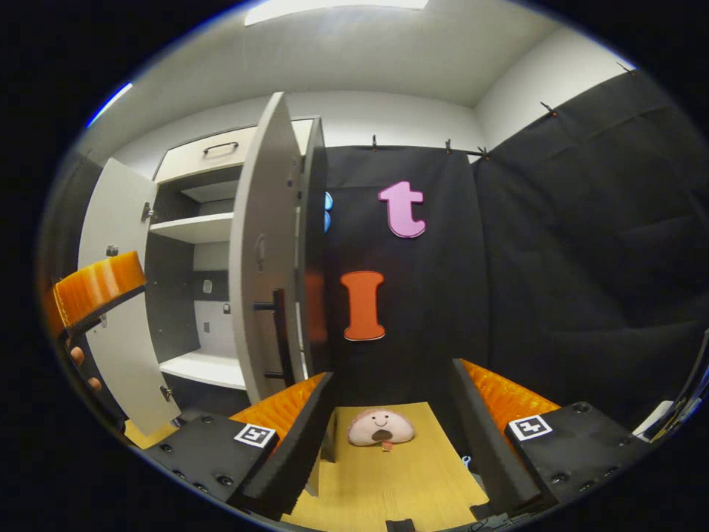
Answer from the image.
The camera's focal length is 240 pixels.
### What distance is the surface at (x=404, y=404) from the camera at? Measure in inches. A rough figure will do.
Close to 35 inches.

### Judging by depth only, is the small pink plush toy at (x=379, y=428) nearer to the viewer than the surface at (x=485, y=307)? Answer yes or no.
Yes

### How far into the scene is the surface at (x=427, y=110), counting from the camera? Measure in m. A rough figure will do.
I'd estimate 1.76 metres.

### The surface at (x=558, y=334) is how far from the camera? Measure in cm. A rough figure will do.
It's roughly 66 centimetres from the lens.

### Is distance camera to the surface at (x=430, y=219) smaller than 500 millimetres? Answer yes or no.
No

